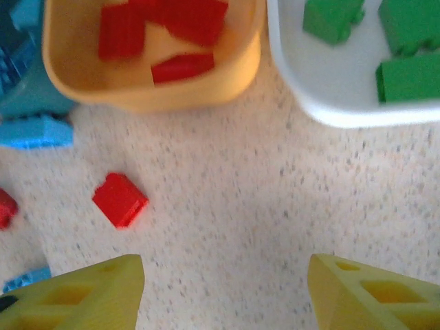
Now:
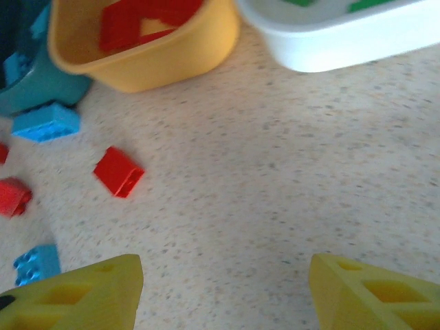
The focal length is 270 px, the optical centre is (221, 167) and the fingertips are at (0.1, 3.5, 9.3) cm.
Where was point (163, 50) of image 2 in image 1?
[185, 92]
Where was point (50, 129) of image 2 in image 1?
[39, 141]
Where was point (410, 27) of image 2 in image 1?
out of view
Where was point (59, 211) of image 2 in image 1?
[51, 230]
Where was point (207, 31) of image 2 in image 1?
[233, 75]
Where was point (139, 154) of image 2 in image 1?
[143, 181]
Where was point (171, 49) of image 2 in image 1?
[193, 91]
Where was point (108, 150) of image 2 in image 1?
[111, 175]
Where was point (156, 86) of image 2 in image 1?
[163, 110]
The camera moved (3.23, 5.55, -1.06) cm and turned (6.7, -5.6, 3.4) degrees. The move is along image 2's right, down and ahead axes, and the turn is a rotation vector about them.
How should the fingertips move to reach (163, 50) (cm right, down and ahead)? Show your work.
Match in image 1: (185, 92)
Lens distortion: small
Corrected for the turn = (185, 92) rotated by (-6.7, 5.6, -3.4) degrees = (209, 127)
Parallax in y = 127 - 50 = 77 px
Pixels from centre = 127 - 167 = -40 px
Depth = (focal length * move down - pixels from centre * move ahead) / parallax = (270 * 5.55 - (-40) * (-1.06)) / 77 = (1498.5 - 42.4) / 77 = 1456.1 / 77 = 18.9 cm
Right of the camera = (x - centre x) * depth / focal length = (163 - 221) * 18.9 / 270 = -4.1 cm
Down from the camera = (y - centre y) * depth / focal length = (50 - 167) * 18.9 / 270 = -8.2 cm
Offset = (right, down, depth) - fingertips = (-4.1, -8.2, 18.9) - (0.1, 3.5, 9.3) = (-4.2, -11.7, 9.6) cm
Would the fingertips close on that exact spot? no
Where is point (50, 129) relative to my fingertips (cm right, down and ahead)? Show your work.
Match in image 1: (39, 141)
Lens distortion: small
Corrected for the turn = (39, 141) rotated by (-6.7, 5.6, -3.4) degrees = (75, 183)
Parallax in y = 183 - 129 = 54 px
Pixels from centre = 183 - 167 = 16 px
Depth = (focal length * move down - pixels from centre * move ahead) / parallax = (270 * 5.55 - 16 * (-1.06)) / 54 = (1498.5 - (-16.96)) / 54 = 1515.46 / 54 = 28.1 cm
Right of the camera ≈ -18.0 cm
Down from the camera ≈ -4.0 cm
Offset = (right, down, depth) - fingertips = (-18.0, -4.0, 28.1) - (0.1, 3.5, 9.3) = (-18.1, -7.5, 18.8) cm
Would the fingertips close on that exact spot? no
